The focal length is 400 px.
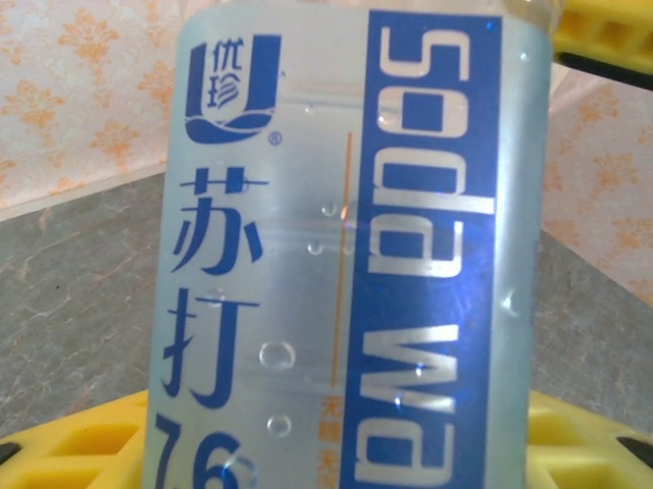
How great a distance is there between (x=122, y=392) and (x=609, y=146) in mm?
648

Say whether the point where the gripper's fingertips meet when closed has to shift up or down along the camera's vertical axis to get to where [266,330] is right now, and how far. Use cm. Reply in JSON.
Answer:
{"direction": "up", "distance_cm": 2.2}

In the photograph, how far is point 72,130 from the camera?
471 mm

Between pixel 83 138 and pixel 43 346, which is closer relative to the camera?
pixel 43 346

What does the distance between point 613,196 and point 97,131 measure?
0.69 meters

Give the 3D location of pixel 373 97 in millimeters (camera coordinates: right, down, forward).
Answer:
(8, -22, 60)

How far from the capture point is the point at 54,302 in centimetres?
38.5

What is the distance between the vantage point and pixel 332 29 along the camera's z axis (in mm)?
61

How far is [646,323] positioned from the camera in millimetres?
488

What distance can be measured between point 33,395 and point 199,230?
1.196ft

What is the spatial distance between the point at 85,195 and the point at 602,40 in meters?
0.53

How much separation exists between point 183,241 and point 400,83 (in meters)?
0.04

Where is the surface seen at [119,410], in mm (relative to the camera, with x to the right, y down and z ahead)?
(-37, 31, 74)

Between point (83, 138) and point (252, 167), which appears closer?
point (252, 167)

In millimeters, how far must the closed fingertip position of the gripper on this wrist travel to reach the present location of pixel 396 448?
41

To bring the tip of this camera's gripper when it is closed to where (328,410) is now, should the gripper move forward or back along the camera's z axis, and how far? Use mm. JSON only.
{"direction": "back", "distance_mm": 37}

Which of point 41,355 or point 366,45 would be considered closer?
point 366,45

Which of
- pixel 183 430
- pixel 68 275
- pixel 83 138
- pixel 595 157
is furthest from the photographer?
pixel 595 157

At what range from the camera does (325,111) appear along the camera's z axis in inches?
2.39

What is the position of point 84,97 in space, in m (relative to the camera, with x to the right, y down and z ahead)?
(-0.273, -0.170, 0.457)

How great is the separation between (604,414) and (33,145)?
2.218ft

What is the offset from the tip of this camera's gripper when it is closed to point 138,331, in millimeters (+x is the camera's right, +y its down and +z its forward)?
(-175, 47, 285)

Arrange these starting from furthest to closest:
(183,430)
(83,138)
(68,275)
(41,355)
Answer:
(83,138), (68,275), (41,355), (183,430)

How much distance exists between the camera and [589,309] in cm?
49.1

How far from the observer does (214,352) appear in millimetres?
59

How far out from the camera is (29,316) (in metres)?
0.37

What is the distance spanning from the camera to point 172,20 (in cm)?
46.7
